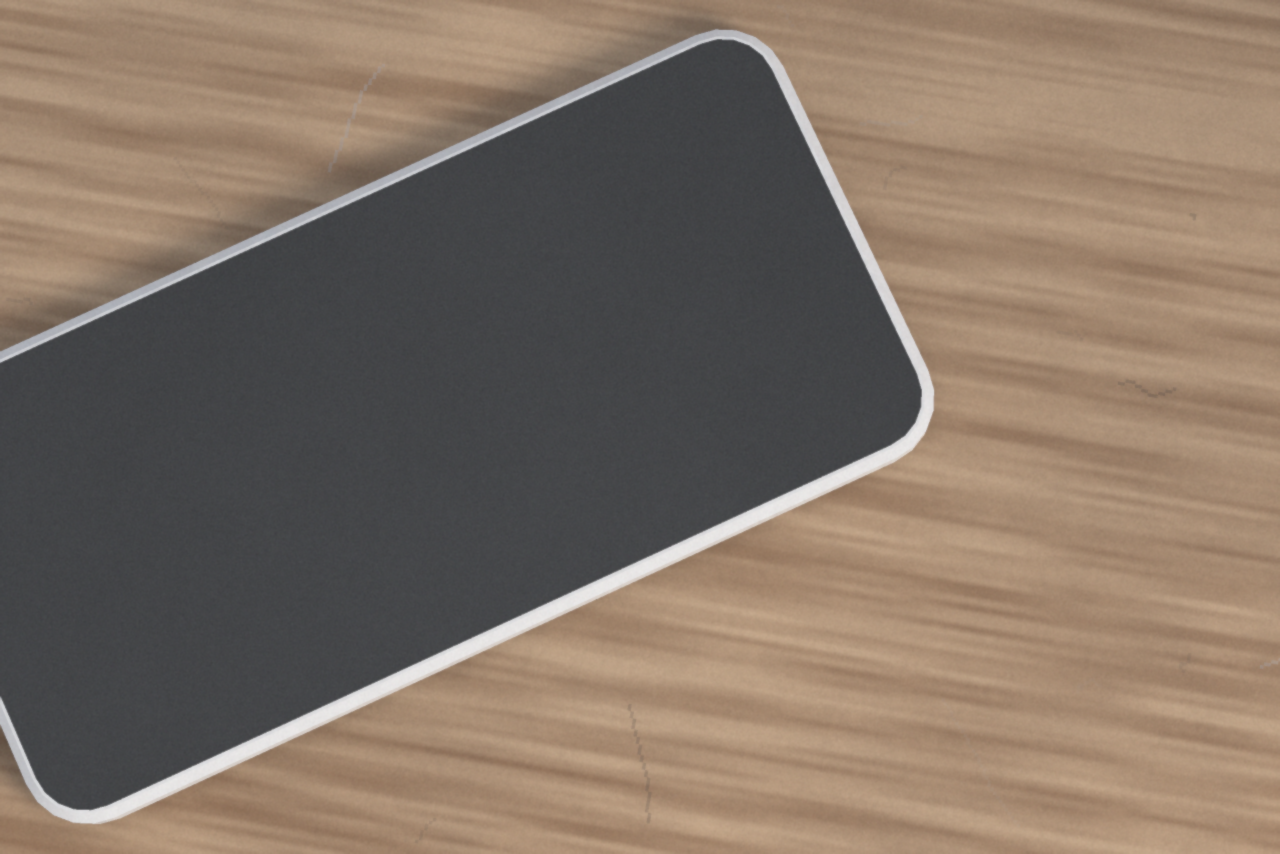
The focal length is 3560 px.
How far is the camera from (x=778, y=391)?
56.6cm

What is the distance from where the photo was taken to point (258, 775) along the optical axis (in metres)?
0.569

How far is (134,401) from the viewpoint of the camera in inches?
22.40

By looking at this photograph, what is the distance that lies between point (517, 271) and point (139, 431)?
0.065 m

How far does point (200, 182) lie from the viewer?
58.2 centimetres

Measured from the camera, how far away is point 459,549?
22.21 inches

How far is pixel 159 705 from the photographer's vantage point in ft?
1.845

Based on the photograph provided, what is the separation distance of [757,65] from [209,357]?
3.92 inches

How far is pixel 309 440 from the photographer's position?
0.567m

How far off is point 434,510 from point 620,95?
0.073m

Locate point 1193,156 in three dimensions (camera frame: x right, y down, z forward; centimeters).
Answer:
(9.0, -4.4, 57.8)

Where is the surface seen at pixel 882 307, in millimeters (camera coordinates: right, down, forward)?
(39, -19, 568)

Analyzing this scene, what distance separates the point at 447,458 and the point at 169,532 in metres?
0.046

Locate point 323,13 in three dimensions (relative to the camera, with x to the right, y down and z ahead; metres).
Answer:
(-0.052, -0.068, 0.585)

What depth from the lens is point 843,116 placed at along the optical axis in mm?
580

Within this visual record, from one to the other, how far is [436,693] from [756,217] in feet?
0.301

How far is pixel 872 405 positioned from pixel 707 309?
0.100 feet

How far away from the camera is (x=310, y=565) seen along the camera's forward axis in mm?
565
